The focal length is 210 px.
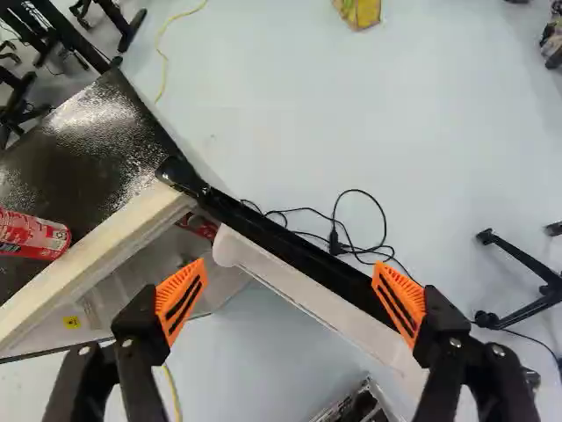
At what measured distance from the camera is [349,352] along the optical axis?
0.93 meters

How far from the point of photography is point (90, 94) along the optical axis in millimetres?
426

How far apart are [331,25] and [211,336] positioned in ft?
7.41

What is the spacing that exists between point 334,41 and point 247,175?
4.041 feet

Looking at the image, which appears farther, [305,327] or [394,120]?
[394,120]

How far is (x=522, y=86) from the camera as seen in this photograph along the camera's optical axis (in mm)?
1216

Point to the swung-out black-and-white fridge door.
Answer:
[299, 288]

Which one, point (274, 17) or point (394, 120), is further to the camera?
point (274, 17)

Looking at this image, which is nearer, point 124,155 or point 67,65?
point 124,155

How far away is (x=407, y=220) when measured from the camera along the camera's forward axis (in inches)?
42.20

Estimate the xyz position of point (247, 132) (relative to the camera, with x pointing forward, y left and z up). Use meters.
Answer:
(1.377, 0.282, 0.582)

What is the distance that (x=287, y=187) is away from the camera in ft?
3.98

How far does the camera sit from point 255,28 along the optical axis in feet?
5.59

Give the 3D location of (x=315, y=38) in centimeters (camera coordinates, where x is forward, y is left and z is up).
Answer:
(157.1, -19.4, 138.8)

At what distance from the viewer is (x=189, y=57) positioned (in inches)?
66.75

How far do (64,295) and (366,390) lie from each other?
3.162ft

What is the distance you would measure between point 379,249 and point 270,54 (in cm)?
161.5

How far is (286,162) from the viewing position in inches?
49.88
